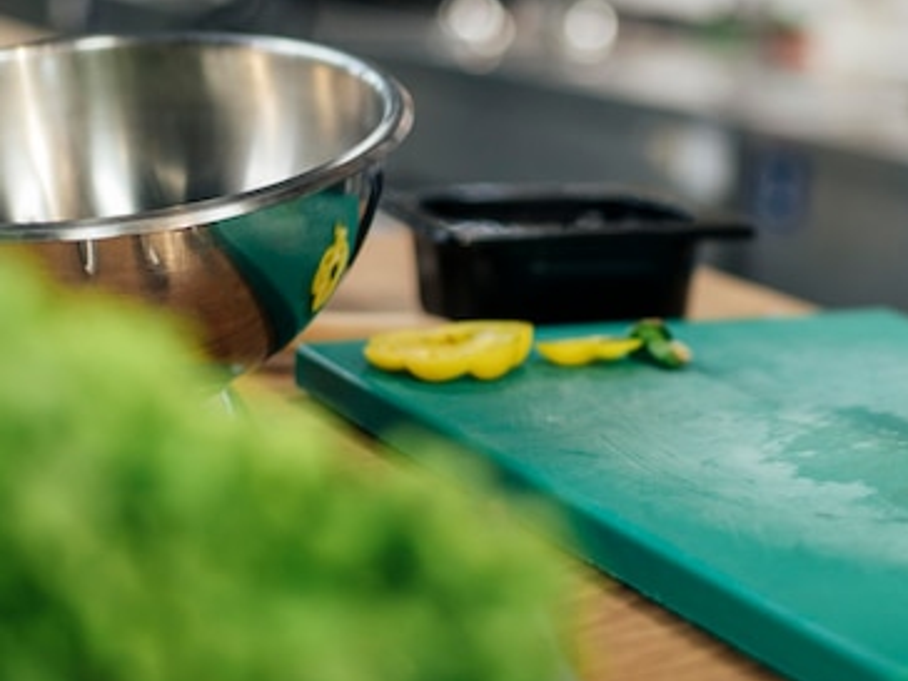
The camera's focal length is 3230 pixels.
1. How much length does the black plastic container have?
About 15 centimeters
